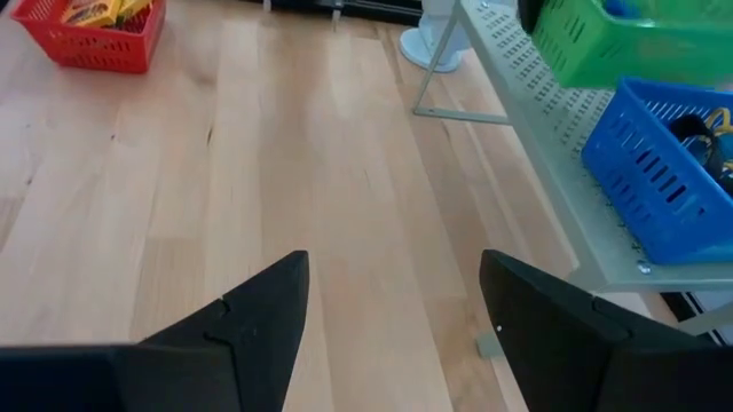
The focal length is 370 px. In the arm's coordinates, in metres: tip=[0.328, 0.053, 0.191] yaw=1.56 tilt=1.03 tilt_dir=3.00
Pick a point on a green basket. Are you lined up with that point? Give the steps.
Green basket: at (670, 46)
Spot straight below the gripper: (317, 400)
Offset right in the image ≈ 0.180 m
Offset up in the image ≈ 0.168 m
Image right, in the arm's axes = (cos(yaw), sin(yaw)) = (cos(1.56), sin(1.56)) = (0.011, 1.000)
Image up, in the arm's axes = (-sin(yaw), cos(yaw)) = (-1.000, 0.011)
Move = offset right × image right + offset up × image up = 0.180 × (0.011, 1.000) + 0.168 × (-1.000, 0.011) = (-0.166, 0.182) m
Target = tip + move = (0.328, 0.053) + (-0.166, 0.182) = (0.162, 0.235) m
Length of the move = √((-0.166)² + 0.182²) = 0.246 m
Lined up (within 0.02 m)? 0.246 ≥ 0.02, so no
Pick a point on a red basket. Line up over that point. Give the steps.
Red basket: at (100, 49)
Spot straight below the gripper: (317, 400)
Offset right in the image ≈ -0.260 m
Offset up in the image ≈ 0.310 m
Image right, in the arm's axes = (cos(yaw), sin(yaw)) = (cos(1.56), sin(1.56)) = (0.011, 1.000)
Image up, in the arm's axes = (-sin(yaw), cos(yaw)) = (-1.000, 0.011)
Move = offset right × image right + offset up × image up = -0.260 × (0.011, 1.000) + 0.310 × (-1.000, 0.011) = (-0.313, -0.257) m
Target = tip + move = (0.328, 0.053) + (-0.313, -0.257) = (0.015, -0.204) m
Length of the move = √((-0.313)² + (-0.257)²) = 0.405 m
Lined up to begin with (within 0.02 m)? 0.405 ≥ 0.02, so no
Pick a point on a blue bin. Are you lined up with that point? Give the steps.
Blue bin: at (672, 205)
Spot straight below the gripper: (317, 400)
Offset right in the image ≈ 0.166 m
Offset up in the image ≈ 0.071 m
Image right, in the arm's axes = (cos(yaw), sin(yaw)) = (cos(1.56), sin(1.56)) = (0.011, 1.000)
Image up, in the arm's axes = (-sin(yaw), cos(yaw)) = (-1.000, 0.011)
Move = offset right × image right + offset up × image up = 0.166 × (0.011, 1.000) + 0.071 × (-1.000, 0.011) = (-0.069, 0.167) m
Target = tip + move = (0.328, 0.053) + (-0.069, 0.167) = (0.259, 0.220) m
Length of the move = √((-0.069)² + 0.167²) = 0.181 m
Lined up (within 0.02 m)? 0.181 ≥ 0.02, so no
